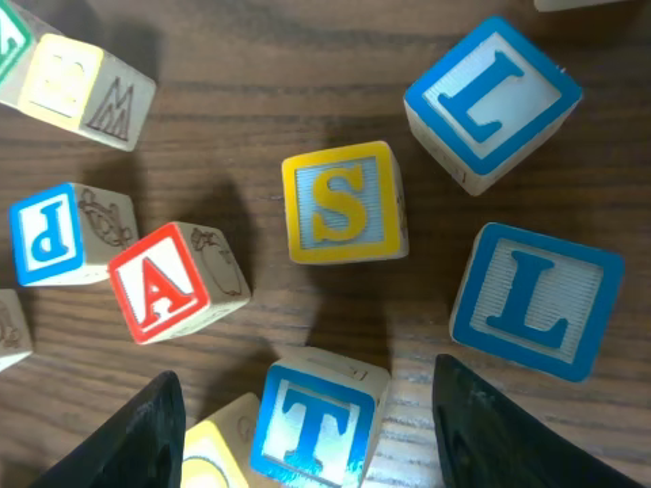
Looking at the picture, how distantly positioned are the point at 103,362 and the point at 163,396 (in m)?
0.108

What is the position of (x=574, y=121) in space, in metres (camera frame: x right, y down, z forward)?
(0.072, -0.036, 0.132)

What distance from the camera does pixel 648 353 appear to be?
124 mm

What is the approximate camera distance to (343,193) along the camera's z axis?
117mm

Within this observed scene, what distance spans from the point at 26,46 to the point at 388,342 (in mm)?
165

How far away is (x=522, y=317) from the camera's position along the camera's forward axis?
10.4cm

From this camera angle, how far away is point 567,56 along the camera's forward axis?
0.437ft

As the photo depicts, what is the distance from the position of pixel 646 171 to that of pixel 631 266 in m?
0.027

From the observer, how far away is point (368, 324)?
14.3 cm

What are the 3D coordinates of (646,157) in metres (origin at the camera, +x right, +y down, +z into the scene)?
(0.088, -0.024, 0.127)

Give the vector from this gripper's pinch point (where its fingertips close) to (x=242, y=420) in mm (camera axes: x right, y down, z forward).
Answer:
(-19, 20, 39)

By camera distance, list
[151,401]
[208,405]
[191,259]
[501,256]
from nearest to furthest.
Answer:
1. [151,401]
2. [501,256]
3. [191,259]
4. [208,405]

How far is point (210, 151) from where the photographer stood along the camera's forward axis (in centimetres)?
16.2

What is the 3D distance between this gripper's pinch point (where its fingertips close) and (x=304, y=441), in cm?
2.7

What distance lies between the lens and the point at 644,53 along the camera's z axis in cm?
12.8

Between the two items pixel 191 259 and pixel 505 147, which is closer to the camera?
pixel 505 147

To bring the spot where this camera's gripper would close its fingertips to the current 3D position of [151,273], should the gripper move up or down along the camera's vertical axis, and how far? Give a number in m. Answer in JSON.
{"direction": "up", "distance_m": 0.025}

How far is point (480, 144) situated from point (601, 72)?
0.053 m

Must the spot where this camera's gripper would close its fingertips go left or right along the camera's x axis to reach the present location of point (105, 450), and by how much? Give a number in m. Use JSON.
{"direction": "left", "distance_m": 0.025}

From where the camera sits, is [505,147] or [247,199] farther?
[247,199]

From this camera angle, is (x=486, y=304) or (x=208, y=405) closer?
(x=486, y=304)

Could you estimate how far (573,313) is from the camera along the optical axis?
102 millimetres

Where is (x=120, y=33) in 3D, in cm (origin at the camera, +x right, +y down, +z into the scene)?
(-8.6, -8.9, 17.8)

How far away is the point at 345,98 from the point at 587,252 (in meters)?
0.088

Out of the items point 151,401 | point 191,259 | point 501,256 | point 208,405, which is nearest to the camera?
point 151,401

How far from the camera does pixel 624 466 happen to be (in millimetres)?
123
